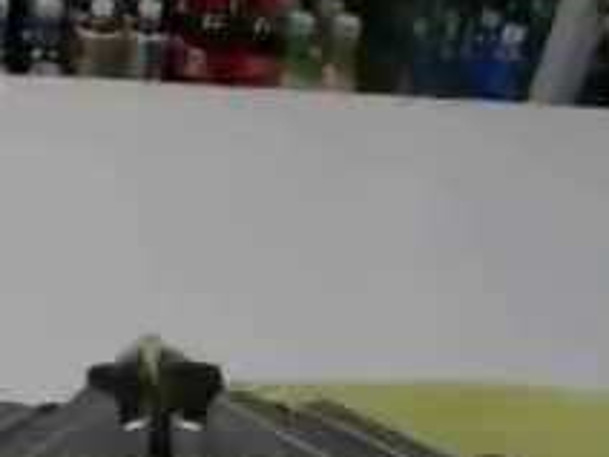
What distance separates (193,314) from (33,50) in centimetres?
92.1

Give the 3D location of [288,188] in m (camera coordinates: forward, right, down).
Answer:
(0.469, -0.009, -0.020)

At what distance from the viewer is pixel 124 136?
47.6 cm

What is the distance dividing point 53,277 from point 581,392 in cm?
20.3

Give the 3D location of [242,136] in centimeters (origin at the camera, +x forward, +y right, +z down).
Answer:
(50.4, -3.4, -4.9)

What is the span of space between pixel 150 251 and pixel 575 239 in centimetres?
20.7

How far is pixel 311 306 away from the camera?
397 millimetres

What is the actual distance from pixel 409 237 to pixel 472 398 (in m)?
0.119

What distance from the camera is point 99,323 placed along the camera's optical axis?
1.161 ft

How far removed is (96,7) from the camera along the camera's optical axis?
1.202m

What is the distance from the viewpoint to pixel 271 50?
1.302 metres

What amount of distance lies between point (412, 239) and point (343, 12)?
98.3 centimetres

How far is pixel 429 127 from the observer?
55.7 cm

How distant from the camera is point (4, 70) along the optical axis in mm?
1186

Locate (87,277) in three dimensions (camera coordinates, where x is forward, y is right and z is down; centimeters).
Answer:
(37.5, -8.7, 2.0)

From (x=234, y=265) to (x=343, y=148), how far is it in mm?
133

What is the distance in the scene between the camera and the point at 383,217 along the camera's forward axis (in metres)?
0.466

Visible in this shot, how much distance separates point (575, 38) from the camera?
1.253m
